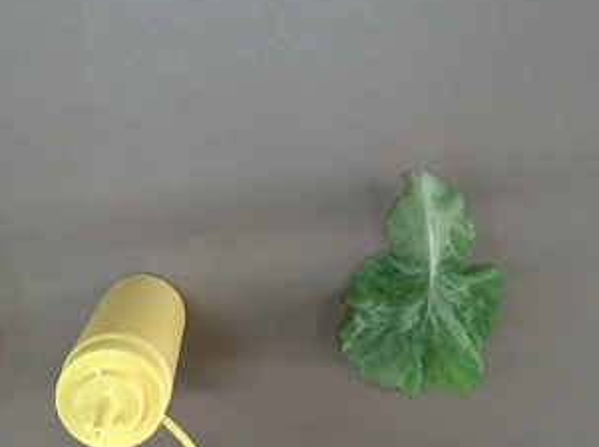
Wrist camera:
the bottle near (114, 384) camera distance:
42 centimetres
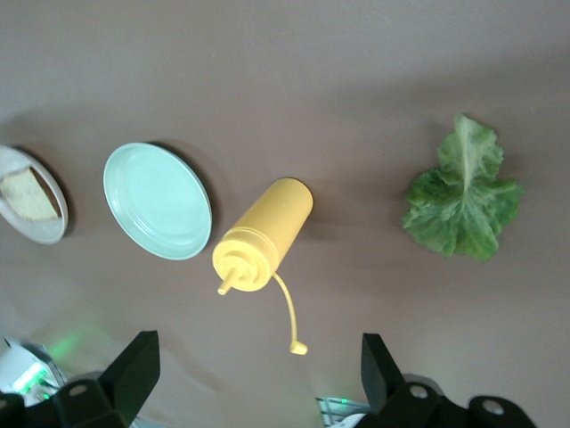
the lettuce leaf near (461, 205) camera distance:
38 centimetres
